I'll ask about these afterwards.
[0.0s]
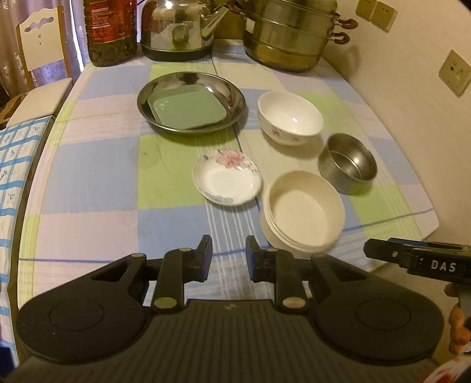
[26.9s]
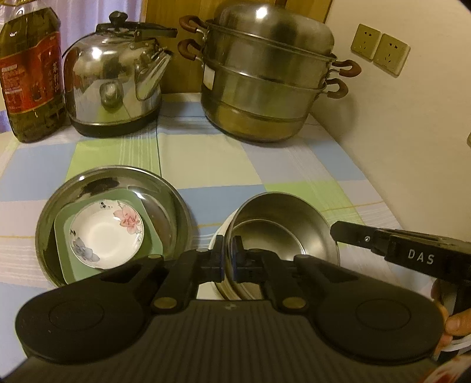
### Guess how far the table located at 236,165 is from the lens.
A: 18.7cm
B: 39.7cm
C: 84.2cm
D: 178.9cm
B: 39.7cm

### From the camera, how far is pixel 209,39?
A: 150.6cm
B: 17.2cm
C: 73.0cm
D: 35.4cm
D: 35.4cm

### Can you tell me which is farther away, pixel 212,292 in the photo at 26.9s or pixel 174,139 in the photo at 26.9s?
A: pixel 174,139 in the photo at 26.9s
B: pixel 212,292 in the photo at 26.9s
A: pixel 174,139 in the photo at 26.9s

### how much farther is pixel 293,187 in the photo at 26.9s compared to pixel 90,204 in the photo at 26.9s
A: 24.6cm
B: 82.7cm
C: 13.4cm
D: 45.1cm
C: 13.4cm

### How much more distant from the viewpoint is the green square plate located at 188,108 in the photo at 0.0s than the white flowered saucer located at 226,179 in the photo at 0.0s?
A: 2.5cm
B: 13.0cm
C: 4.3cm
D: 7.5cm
D: 7.5cm

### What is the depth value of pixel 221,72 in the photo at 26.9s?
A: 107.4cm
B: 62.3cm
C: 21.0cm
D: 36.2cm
D: 36.2cm

